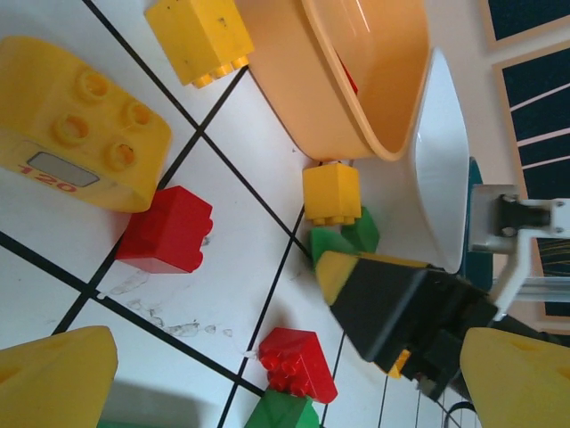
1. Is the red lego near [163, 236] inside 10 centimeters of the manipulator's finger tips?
Yes.
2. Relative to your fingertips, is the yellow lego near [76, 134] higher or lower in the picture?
Higher.
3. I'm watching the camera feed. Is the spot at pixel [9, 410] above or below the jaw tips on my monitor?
Below.
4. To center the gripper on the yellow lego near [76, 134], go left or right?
Left.
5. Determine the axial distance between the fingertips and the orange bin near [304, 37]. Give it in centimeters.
14.5 centimeters.
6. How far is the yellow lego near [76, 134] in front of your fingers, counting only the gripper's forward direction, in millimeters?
39 millimeters.
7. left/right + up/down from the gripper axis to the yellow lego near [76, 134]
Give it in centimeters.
Left 6.6 centimeters, then up 4.7 centimeters.
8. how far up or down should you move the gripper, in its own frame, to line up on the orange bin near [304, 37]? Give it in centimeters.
Up 7.4 centimeters.
